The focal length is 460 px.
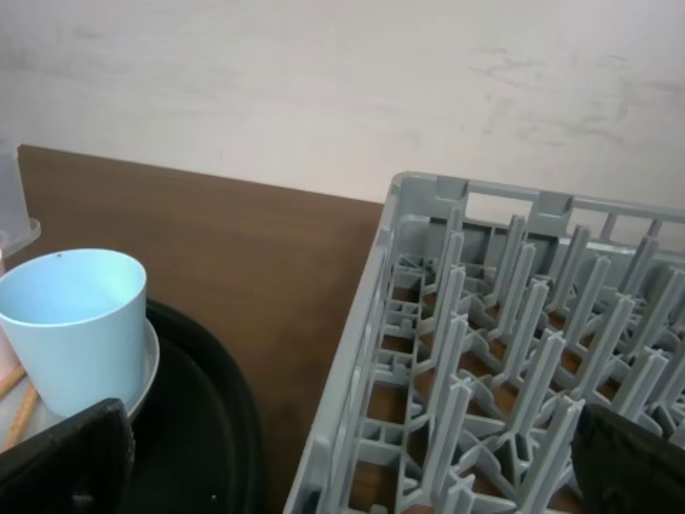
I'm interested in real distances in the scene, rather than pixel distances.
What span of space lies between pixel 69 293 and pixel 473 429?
10.86 inches

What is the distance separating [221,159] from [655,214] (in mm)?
532

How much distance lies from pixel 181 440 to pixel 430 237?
0.291m

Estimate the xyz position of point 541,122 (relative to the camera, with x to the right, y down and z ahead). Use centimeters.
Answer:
(23.4, -15.8, 53.7)

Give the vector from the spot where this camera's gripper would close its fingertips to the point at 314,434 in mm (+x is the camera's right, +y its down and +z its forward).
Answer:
(-12, 32, 80)

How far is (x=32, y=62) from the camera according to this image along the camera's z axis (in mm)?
664

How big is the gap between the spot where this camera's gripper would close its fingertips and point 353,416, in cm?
14.4

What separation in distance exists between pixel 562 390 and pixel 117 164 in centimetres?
65.5

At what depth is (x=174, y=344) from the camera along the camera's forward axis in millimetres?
348

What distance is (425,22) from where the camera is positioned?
0.519 meters

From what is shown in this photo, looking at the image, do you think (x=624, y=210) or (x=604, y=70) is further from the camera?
(x=604, y=70)

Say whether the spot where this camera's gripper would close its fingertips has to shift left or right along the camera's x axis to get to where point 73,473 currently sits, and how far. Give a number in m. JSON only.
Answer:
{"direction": "left", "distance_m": 0.046}

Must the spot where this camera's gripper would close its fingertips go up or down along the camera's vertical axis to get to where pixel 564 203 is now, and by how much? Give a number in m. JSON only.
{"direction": "up", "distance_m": 0.085}

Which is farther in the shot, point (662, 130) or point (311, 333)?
point (662, 130)

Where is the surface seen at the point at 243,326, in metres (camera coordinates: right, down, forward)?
(-0.083, 0.058, 0.389)

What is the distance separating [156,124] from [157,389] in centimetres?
46.6

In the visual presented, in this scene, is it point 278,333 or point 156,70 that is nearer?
point 278,333

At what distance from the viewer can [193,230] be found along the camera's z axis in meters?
0.531

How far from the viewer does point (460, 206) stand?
0.443 m

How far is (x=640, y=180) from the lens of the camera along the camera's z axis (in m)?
0.541

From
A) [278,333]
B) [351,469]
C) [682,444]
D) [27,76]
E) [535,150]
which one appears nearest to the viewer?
[682,444]

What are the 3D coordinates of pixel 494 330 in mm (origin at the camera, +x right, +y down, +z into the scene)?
(126, 61, 380)

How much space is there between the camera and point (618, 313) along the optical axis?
298 mm

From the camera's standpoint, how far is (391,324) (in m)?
0.383

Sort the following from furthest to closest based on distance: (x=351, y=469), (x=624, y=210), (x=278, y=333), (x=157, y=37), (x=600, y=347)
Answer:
(x=157, y=37), (x=624, y=210), (x=278, y=333), (x=600, y=347), (x=351, y=469)

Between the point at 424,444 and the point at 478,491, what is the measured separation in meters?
0.039

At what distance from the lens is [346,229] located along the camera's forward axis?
564 millimetres
